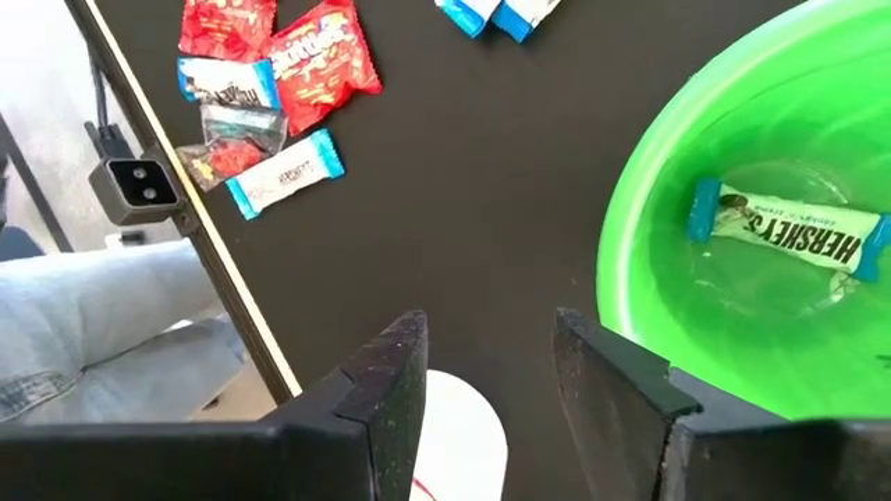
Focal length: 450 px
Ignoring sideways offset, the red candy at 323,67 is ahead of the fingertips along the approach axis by 23.5cm.
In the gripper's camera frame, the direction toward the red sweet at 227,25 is up.
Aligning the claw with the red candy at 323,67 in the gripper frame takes 10.0cm left and 6.6cm up.
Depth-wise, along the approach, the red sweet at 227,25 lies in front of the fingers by 26.9cm.
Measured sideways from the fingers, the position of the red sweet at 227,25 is 17.7cm left.
